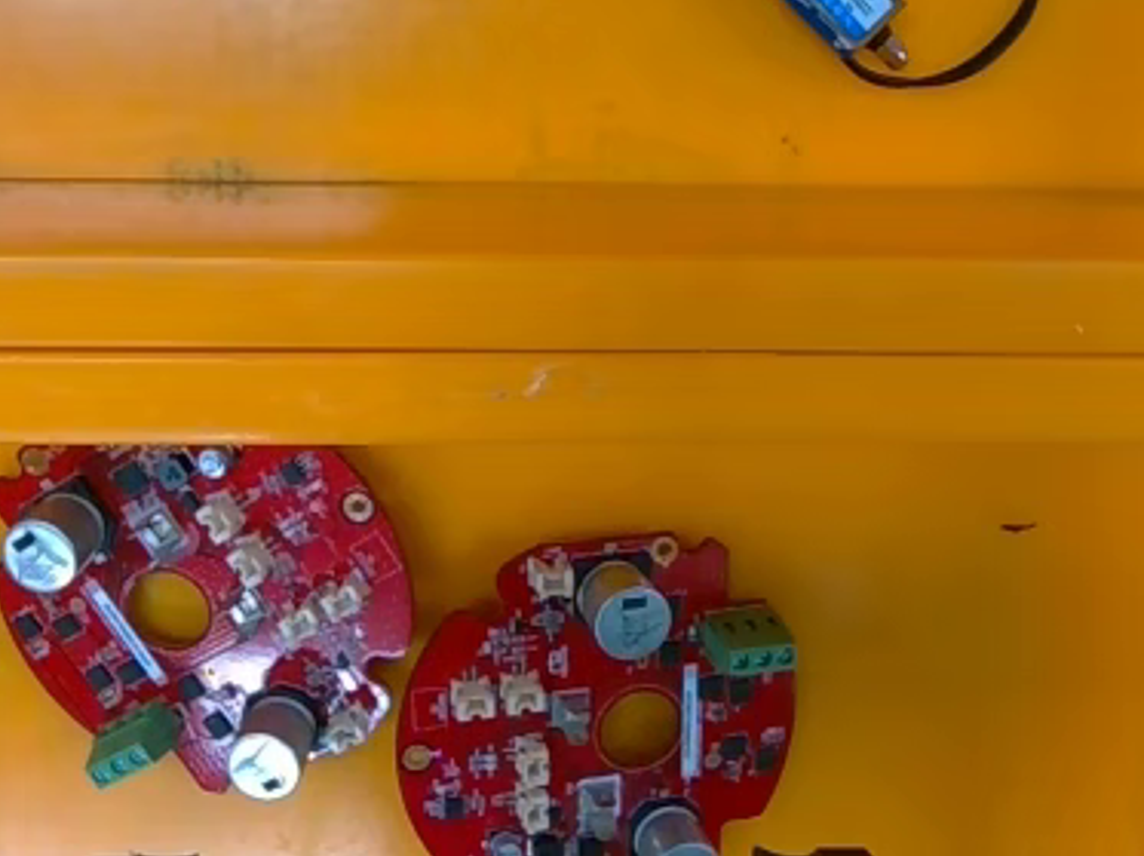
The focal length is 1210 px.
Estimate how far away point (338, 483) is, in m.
0.250
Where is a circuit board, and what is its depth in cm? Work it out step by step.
Position in the image: (507, 737)
Edge pixels: (429, 848), (742, 605)
Apparent span = √((742 - 429)² + (848 - 605)²) = 396 px
Real span ≈ 8.7 cm
Distance = focal length · real span / apparent span = 1210 · 8.7 / 396 = 26.6 cm
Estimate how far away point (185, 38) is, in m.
0.242
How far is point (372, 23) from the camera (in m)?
0.242
